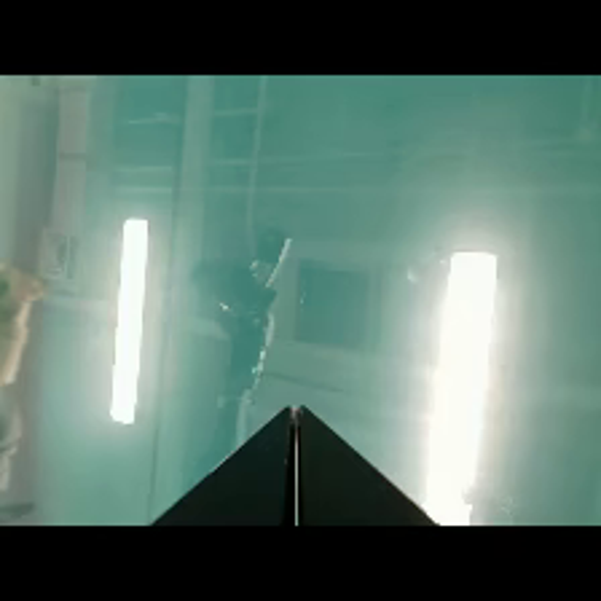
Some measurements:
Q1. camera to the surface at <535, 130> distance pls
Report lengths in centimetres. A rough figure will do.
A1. approx. 34cm

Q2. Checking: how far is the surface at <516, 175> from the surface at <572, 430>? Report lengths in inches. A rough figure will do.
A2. approx. 6in

